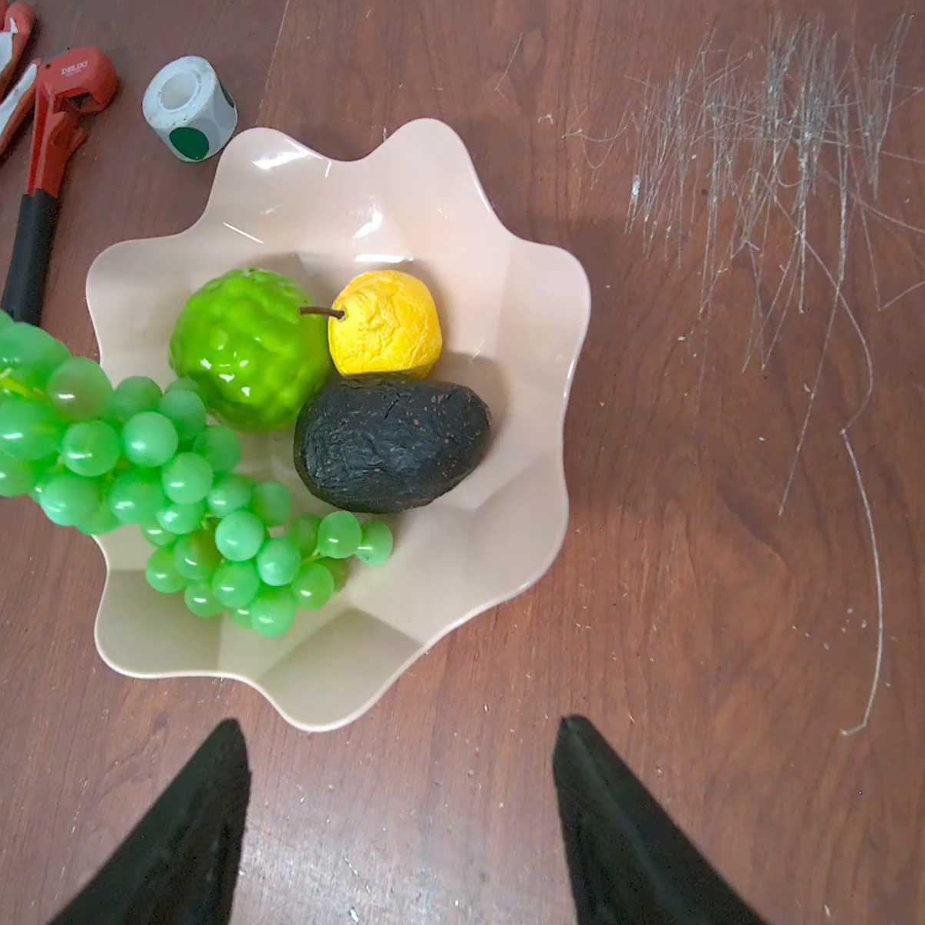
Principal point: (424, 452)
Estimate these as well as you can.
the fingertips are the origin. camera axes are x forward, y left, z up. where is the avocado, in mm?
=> 112, 4, 53
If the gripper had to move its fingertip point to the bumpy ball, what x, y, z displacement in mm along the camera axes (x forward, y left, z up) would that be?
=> 129, 65, 90
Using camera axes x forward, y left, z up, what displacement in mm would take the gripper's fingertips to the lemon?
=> 132, 6, 102
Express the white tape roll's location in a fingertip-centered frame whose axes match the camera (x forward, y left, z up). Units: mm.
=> 236, 135, 258
